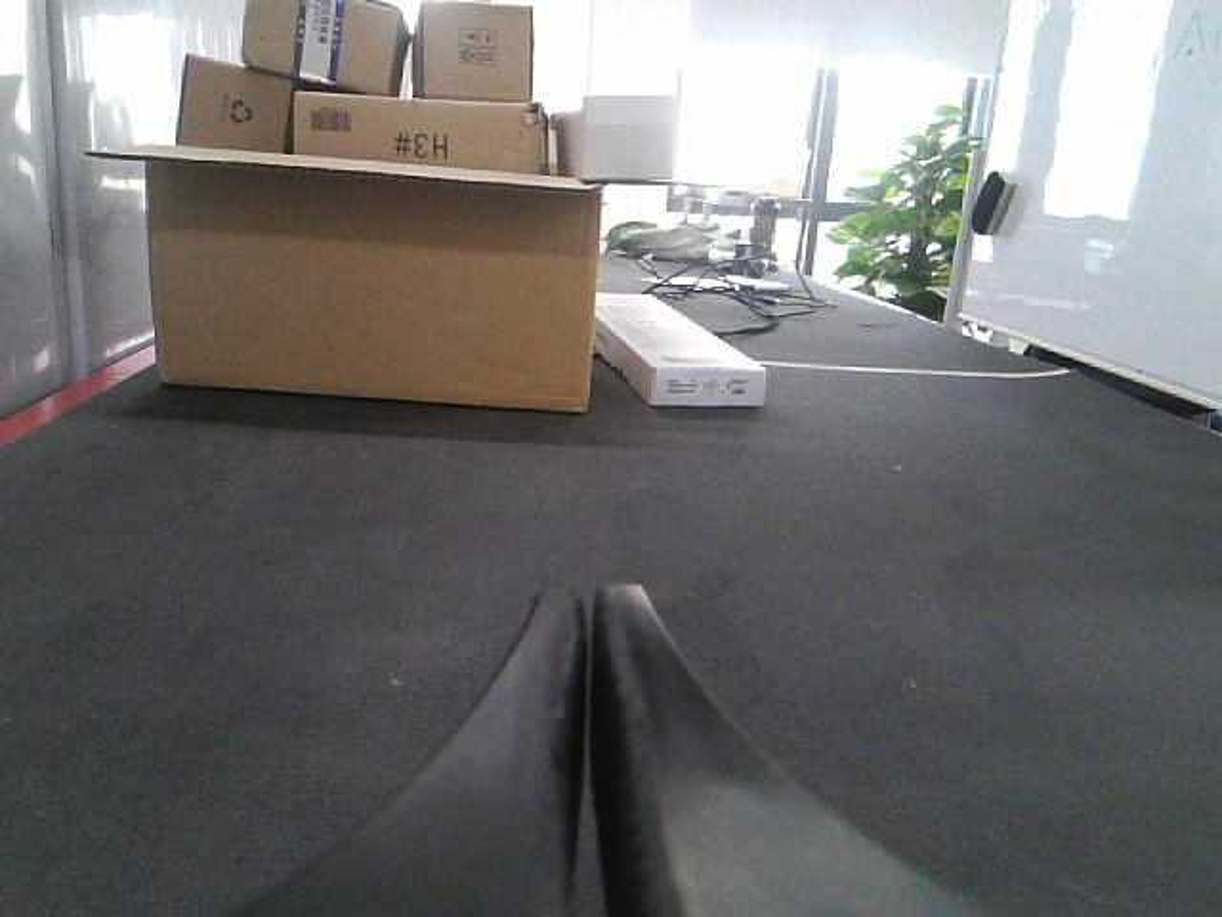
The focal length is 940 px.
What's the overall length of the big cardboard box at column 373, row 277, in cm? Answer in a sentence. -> End to end, the big cardboard box at column 373, row 277 spans about 44.1 centimetres.
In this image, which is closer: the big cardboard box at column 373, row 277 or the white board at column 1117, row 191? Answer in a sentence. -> Weighing the big cardboard box at column 373, row 277 against the white board at column 1117, row 191 for camera distance, the nearer is the big cardboard box.
